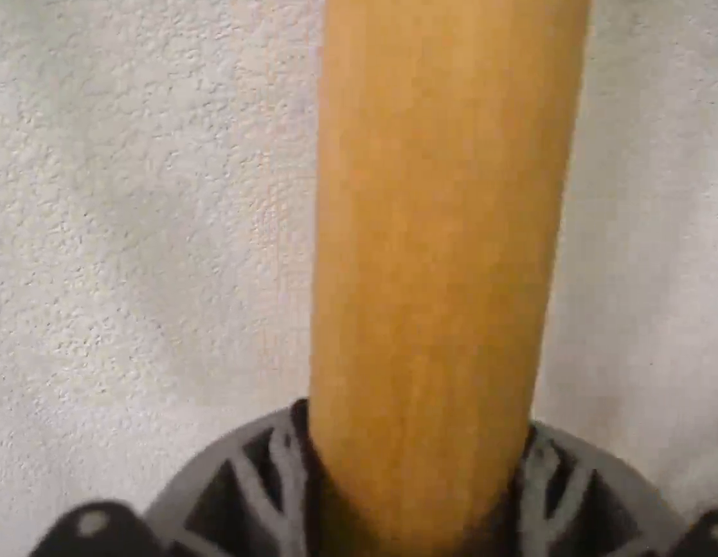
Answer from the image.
| pixel (310, 199) observed depth | 29.1 cm |
| camera range to pixel (269, 196) | 28.7 cm |
| farther from lens, pixel (465, 493) or pixel (18, 331) | Pixel (18, 331) |
| range to pixel (6, 64) | 23.9 cm |
| viewer distance to pixel (188, 411) | 37.4 cm |
| pixel (171, 388) depth (from camera) | 36.0 cm |
| range pixel (269, 196) to pixel (188, 411) | 15.6 cm |
| distance from pixel (6, 64) to pixel (18, 331) | 14.5 cm |
